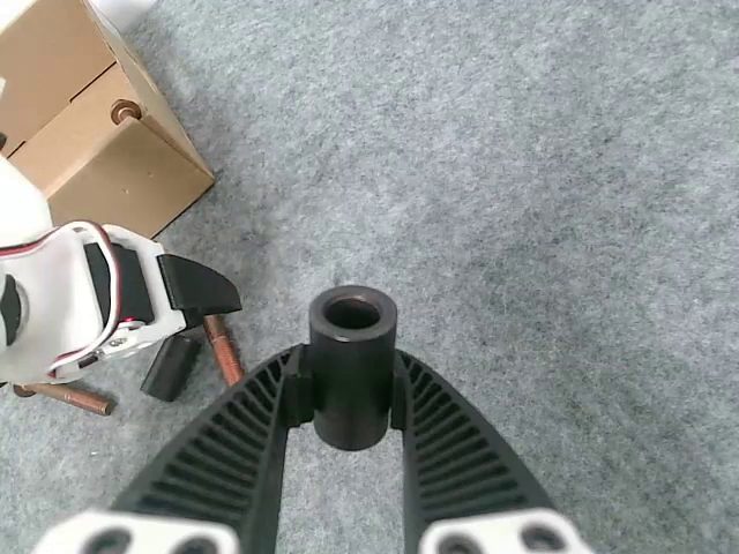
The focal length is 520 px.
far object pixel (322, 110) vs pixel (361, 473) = pixel (322, 110)
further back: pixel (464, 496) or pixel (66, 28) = pixel (66, 28)
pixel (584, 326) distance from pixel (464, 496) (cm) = 16
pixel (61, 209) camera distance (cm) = 28
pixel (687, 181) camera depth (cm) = 23
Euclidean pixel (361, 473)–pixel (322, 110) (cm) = 21
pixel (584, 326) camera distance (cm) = 22
